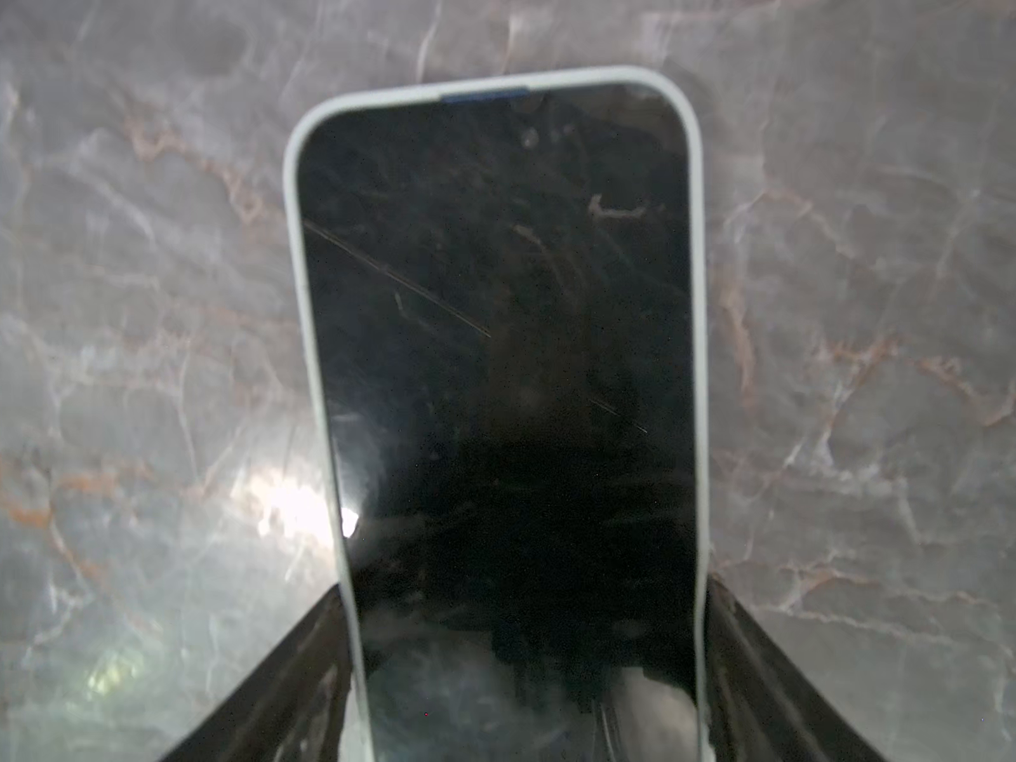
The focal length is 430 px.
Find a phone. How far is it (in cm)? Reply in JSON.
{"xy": [494, 210], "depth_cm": 8.4}
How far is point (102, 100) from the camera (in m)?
0.087
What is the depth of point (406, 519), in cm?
9.2
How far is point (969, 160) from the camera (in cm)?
8.6
